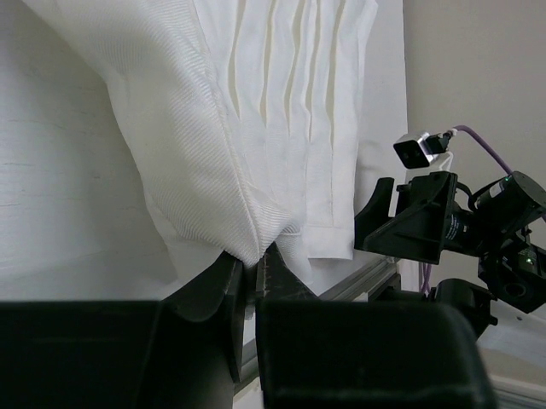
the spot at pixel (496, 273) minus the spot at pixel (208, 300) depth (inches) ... 12.3
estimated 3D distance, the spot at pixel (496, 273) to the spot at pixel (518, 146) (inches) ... 15.7
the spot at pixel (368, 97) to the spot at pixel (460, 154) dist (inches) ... 12.8
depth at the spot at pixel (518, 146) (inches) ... 25.7
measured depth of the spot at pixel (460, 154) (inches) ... 28.1
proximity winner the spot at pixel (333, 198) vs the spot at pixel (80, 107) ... spot at pixel (80, 107)
